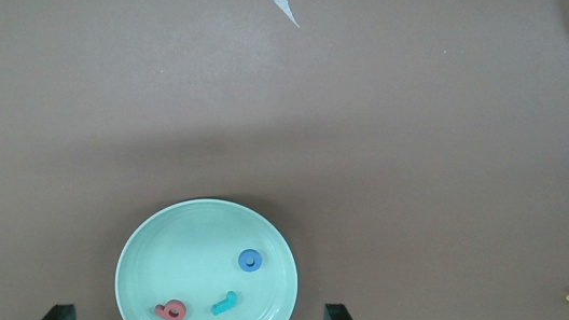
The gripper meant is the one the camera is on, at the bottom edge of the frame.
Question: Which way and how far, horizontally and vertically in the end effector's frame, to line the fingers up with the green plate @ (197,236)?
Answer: left: 23 mm, down: 54 mm

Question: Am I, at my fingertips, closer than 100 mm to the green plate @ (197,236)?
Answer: no

